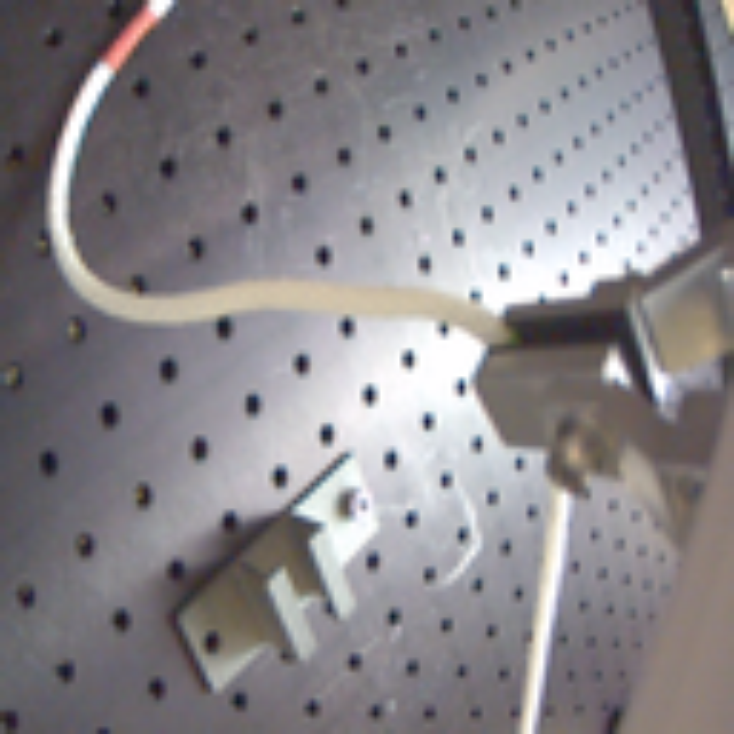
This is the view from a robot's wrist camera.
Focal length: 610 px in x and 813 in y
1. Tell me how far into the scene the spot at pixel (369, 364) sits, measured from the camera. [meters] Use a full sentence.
Along the camera's viewing axis, the spot at pixel (369, 364) is 0.263 meters out.
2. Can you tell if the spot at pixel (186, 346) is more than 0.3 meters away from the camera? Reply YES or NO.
NO.
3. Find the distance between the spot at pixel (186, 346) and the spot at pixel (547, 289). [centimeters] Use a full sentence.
A string stretched from the spot at pixel (186, 346) to the spot at pixel (547, 289) would measure 21.0 centimeters.
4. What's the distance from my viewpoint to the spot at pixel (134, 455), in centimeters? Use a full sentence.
In this image, the depth of the spot at pixel (134, 455) is roughly 20.2 centimeters.
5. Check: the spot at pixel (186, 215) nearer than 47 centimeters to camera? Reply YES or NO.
YES.
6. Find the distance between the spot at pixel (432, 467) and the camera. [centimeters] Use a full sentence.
The spot at pixel (432, 467) sits 28.5 centimeters from the camera.
